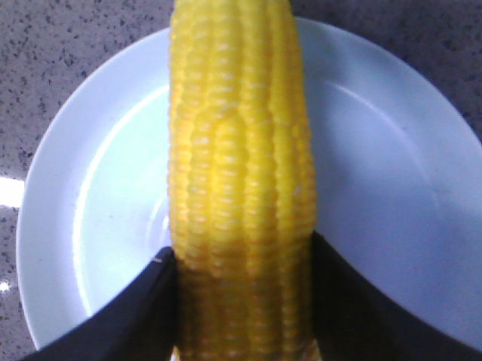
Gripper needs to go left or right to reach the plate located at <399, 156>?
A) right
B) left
A) right
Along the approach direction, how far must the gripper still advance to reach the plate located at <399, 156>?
2.9 centimetres.
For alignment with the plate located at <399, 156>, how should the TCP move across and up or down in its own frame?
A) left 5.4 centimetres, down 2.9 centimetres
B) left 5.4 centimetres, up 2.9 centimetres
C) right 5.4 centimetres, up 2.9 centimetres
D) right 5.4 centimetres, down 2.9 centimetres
C) right 5.4 centimetres, up 2.9 centimetres
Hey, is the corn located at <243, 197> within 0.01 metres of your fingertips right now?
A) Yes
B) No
B) No
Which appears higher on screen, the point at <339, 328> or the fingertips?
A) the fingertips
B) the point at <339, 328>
A) the fingertips
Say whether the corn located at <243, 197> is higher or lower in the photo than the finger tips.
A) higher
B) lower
A) higher
